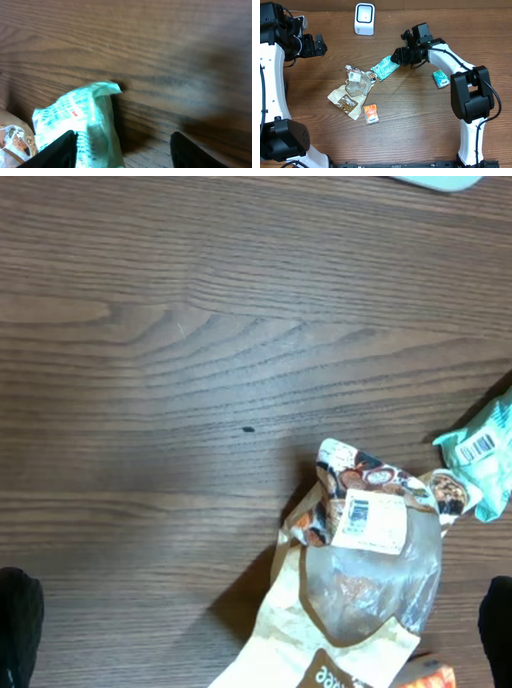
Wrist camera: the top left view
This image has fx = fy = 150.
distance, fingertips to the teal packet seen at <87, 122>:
2.8 centimetres
